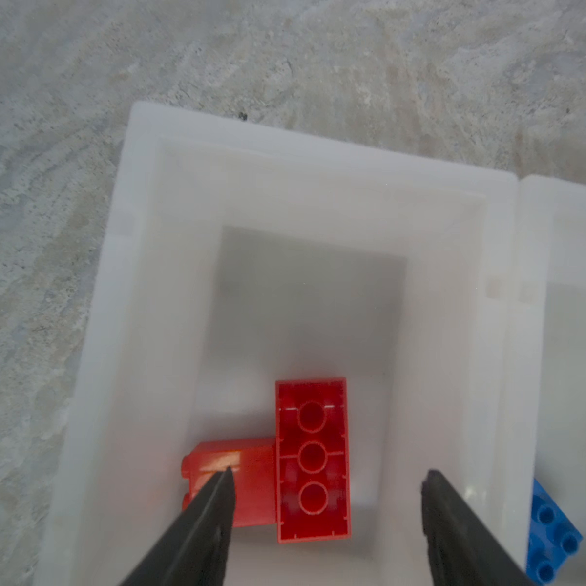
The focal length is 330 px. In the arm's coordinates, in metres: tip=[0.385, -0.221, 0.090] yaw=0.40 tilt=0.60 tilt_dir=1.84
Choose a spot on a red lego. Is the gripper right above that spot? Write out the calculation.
Red lego: at (313, 501)
Going straight down, the gripper lands at: (319, 434)
Gap right in the picture ≈ -0.002 m
Gap up in the picture ≈ -0.026 m
Picture right, in the arm's axes = (cos(yaw), sin(yaw)) = (cos(0.40), sin(0.40)) = (0.921, 0.389)
Picture up, in the arm's axes = (-sin(yaw), cos(yaw)) = (-0.389, 0.921)
Move = gap right × picture right + gap up × picture up = -0.002 × (0.921, 0.389) + (-0.026) × (-0.389, 0.921) = (0.008, -0.025) m
New position = tip + move = (0.385, -0.221) + (0.008, -0.025) = (0.393, -0.246) m
Length of the move = √(0.008² + (-0.025)²) = 0.026 m
Lined up (within 0.02 m)? 0.026 ≥ 0.02, so no
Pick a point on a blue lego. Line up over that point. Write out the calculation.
Blue lego: at (554, 542)
Going straight down, the gripper lands at: (319, 434)
Gap right in the picture ≈ 0.106 m
Gap up in the picture ≈ -0.047 m
Picture right, in the arm's axes = (cos(yaw), sin(yaw)) = (cos(0.40), sin(0.40)) = (0.921, 0.389)
Picture up, in the arm's axes = (-sin(yaw), cos(yaw)) = (-0.389, 0.921)
Move = gap right × picture right + gap up × picture up = 0.106 × (0.921, 0.389) + (-0.047) × (-0.389, 0.921) = (0.116, -0.002) m
New position = tip + move = (0.385, -0.221) + (0.116, -0.002) = (0.501, -0.223) m
Length of the move = √(0.116² + (-0.002)²) = 0.116 m
Lined up already (within 0.02 m)? 0.116 ≥ 0.02, so no
